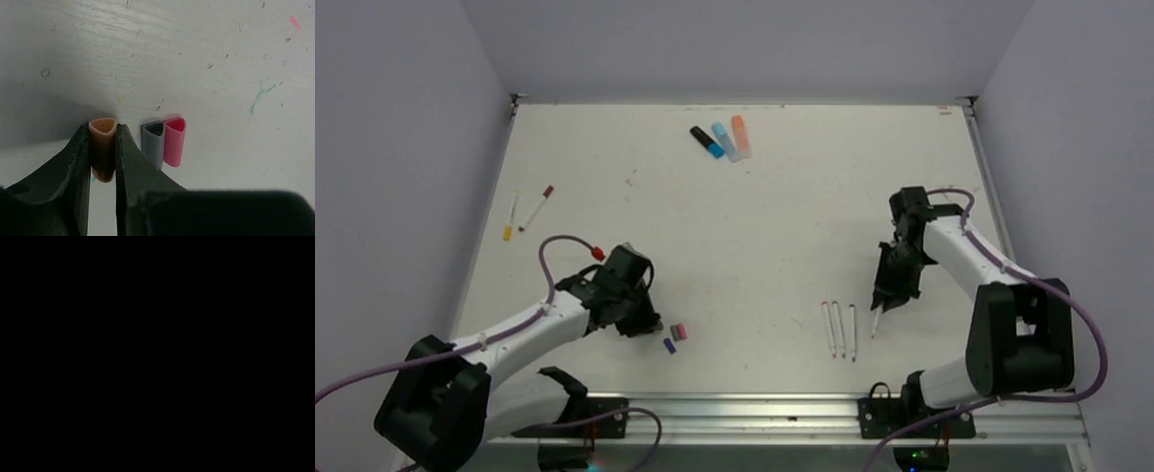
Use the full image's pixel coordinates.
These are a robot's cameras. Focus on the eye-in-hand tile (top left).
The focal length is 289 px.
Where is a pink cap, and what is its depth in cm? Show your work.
Location: (173, 140)
Edge pixels: (164, 141), (184, 142)
Span in pixels = sqrt((184 - 164)^2 + (142 - 141)^2) = 20 px
Physical span: about 1.1 cm
Distance = focal length * physical span / span in pixels = 289 * 1.1 / 20 = 15.9 cm
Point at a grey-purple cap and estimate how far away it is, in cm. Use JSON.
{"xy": [153, 141], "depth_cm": 15.9}
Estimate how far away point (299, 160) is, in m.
0.24
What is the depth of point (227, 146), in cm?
19.9
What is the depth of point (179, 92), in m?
0.16
